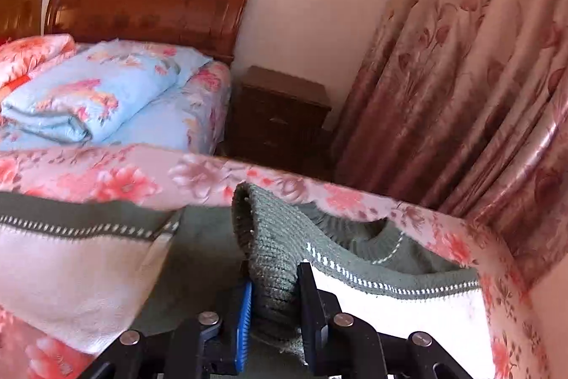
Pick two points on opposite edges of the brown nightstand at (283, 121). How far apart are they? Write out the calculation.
Real size ≈ 48.8 cm
Edges: (230, 108), (319, 131)
Size in the image = √((319 - 230)² + (131 - 108)²) = 92 px
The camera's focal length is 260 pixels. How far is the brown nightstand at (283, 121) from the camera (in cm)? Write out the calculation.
Depth = focal length · real size / size in the image = 260 · 48.8 / 92 = 137.9 cm
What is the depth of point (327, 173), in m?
1.525
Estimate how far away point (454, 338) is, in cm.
21.3
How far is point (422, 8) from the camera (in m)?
0.724
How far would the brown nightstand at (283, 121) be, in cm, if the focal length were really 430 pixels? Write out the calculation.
Depth = focal length · real size / size in the image = 430 · 48.8 / 92 = 228.1 cm
